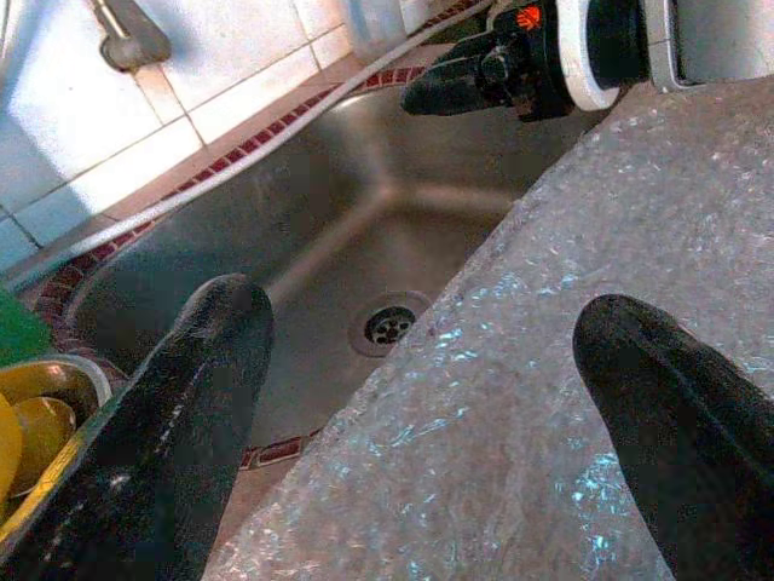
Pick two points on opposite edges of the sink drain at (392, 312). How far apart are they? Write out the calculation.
Actual size ≈ 8.6 cm
Opposite edges: (355, 350), (414, 291)
Size in pixels = √((414 - 355)² + (350 - 291)²) = 83 px
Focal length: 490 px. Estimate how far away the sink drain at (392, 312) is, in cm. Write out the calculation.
Distance = focal length · actual size / size in pixels = 490 · 8.6 / 83 = 50.8 cm
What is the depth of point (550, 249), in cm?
20.2
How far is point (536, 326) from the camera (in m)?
0.176
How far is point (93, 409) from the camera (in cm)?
22.2
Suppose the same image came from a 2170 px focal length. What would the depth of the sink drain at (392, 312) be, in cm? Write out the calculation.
Distance = focal length · actual size / size in pixels = 2170 · 8.6 / 83 = 224.8 cm
